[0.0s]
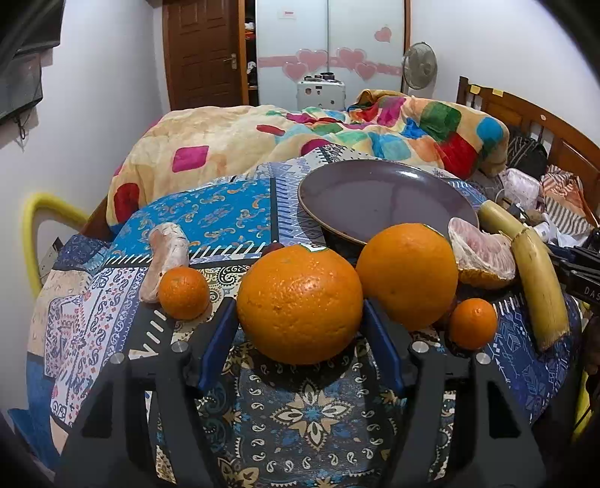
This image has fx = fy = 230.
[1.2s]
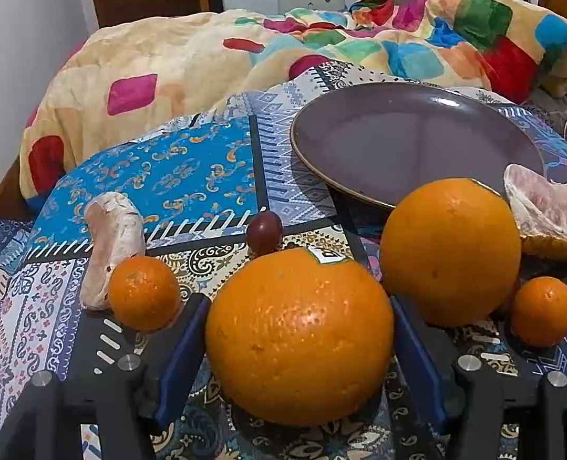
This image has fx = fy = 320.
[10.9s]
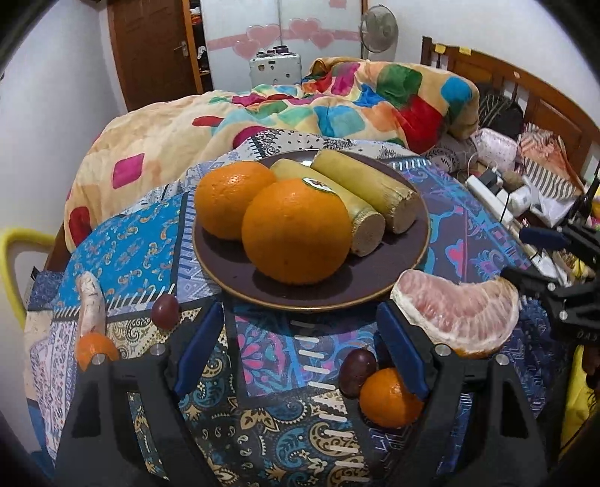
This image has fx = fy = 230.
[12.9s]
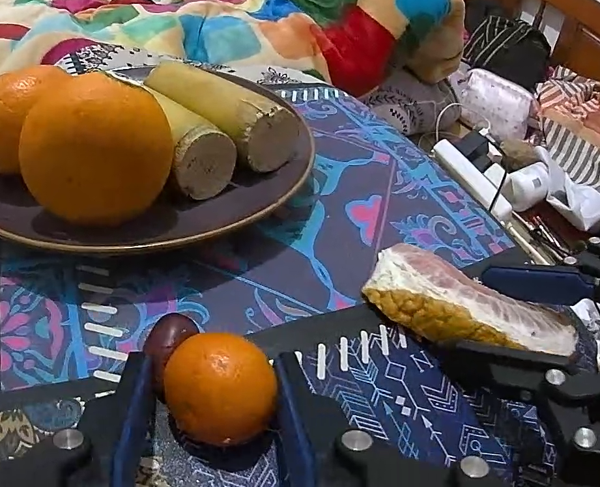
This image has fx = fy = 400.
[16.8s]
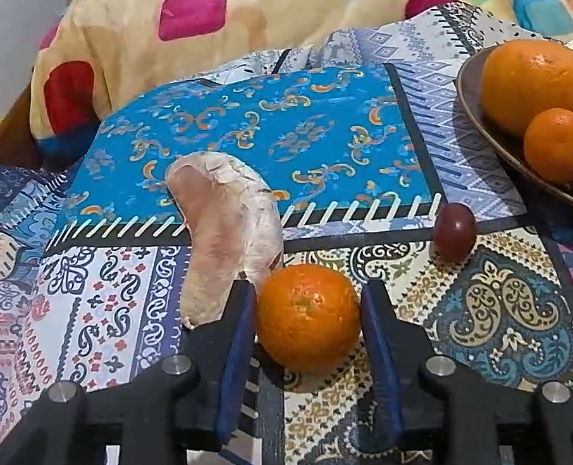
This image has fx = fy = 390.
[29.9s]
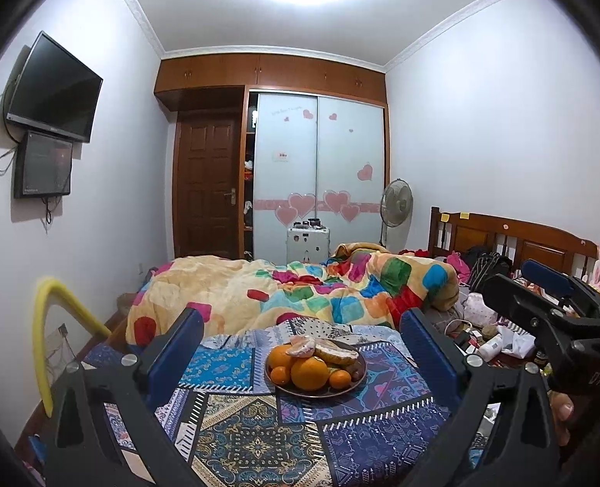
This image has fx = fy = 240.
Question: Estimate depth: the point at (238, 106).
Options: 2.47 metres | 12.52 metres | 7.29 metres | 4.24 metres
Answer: 2.47 metres

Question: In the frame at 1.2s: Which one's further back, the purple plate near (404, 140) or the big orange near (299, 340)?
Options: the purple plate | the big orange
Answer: the purple plate

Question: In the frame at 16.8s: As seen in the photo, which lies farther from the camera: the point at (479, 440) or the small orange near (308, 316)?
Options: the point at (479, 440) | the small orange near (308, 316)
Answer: the small orange near (308, 316)

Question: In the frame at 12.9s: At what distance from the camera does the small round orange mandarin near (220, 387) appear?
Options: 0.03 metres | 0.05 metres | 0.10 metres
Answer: 0.10 metres

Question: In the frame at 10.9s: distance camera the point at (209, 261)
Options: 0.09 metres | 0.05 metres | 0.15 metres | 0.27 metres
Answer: 0.15 metres

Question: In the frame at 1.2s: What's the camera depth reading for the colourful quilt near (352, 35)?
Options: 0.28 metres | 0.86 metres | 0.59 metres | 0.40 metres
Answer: 0.59 metres

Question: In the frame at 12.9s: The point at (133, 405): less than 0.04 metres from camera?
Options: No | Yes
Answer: No

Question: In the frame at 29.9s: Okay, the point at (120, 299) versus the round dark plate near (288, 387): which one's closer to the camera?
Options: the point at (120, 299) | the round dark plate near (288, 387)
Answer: the round dark plate near (288, 387)

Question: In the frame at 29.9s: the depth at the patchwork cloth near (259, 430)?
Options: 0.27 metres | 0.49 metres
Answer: 0.27 metres

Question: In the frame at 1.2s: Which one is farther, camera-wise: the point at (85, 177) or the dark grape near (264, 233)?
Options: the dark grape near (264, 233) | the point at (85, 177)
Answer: the point at (85, 177)

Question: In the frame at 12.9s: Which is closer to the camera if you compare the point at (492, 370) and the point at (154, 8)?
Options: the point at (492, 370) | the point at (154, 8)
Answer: the point at (492, 370)

